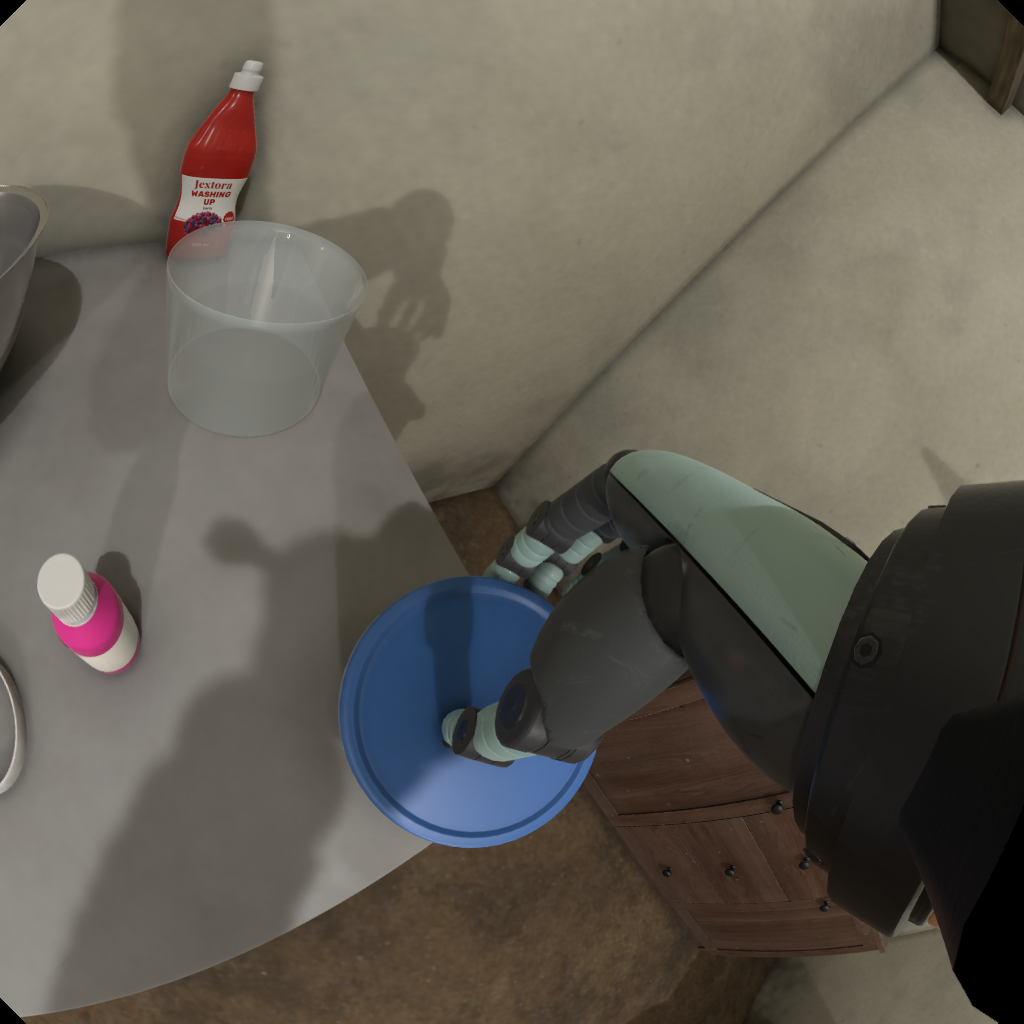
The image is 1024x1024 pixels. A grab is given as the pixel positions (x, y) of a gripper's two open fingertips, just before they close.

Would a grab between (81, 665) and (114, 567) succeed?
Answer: Yes

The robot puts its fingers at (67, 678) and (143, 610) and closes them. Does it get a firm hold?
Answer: No

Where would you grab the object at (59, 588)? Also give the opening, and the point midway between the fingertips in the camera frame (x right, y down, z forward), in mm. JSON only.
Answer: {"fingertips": [[56, 549], [123, 678]], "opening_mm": 71, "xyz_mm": [-185, 43, 114]}

